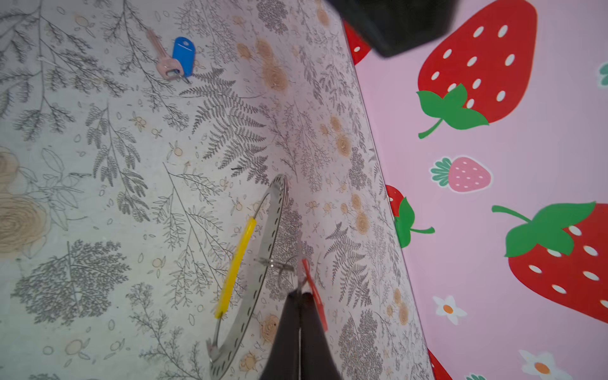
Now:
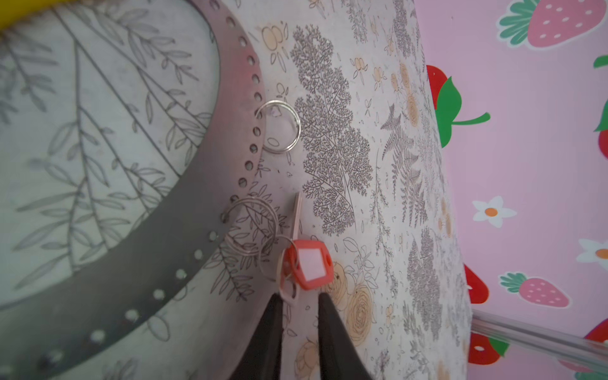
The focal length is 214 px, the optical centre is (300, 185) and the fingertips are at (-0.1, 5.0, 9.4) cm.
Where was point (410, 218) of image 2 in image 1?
[349, 300]
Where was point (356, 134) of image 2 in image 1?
[303, 244]
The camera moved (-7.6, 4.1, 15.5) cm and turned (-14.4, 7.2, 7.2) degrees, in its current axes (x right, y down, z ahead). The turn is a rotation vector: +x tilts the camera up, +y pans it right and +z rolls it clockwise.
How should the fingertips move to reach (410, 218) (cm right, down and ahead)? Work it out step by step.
Match in image 1: (349, 300)
Lens distortion: small
Corrected for the turn = (349, 300) rotated by (14.4, -7.2, -7.2) degrees = (327, 232)
Disparity in x = 327 − 410 = -83 px
Pixels from centre = 327 − 300 = 27 px
Depth = (focal length × move right − pixels from centre × move ahead) / disparity = (214 × (-7.6) − 27 × 15.5) / (-83) = (-1626.4 − 418.5) / (-83) = -2044.9 / (-83) = 24.6 cm
Right of the camera ≈ 12.7 cm
Down from the camera ≈ 3.6 cm
From the fingertips = (right, down, depth) − fingertips = (12.7, 3.6, 24.6) − (-0.1, 5.0, 9.4) = (12.8, -1.4, 15.2) cm
Would the fingertips close on that exact spot? no
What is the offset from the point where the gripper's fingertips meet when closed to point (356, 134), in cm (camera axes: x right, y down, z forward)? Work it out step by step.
Match in image 1: (303, 244)
Lens distortion: small
Corrected for the turn = (303, 244) rotated by (14.4, -7.2, -7.2) degrees = (280, 190)
Disparity in x = 280 − 356 = -76 px
Pixels from centre = 280 − 300 = -20 px
Depth = (focal length × move right − pixels from centre × move ahead) / disparity = (214 × (-7.6) − (-20) × 15.5) / (-76) = (-1626.4 − (-310)) / (-76) = -1316.4 / (-76) = 17.3 cm
Right of the camera ≈ 4.5 cm
Down from the camera ≈ -3.9 cm
From the fingertips = (right, down, depth) − fingertips = (4.5, -3.9, 17.3) − (-0.1, 5.0, 9.4) = (4.6, -8.9, 7.9) cm
Would the fingertips close on that exact spot? no
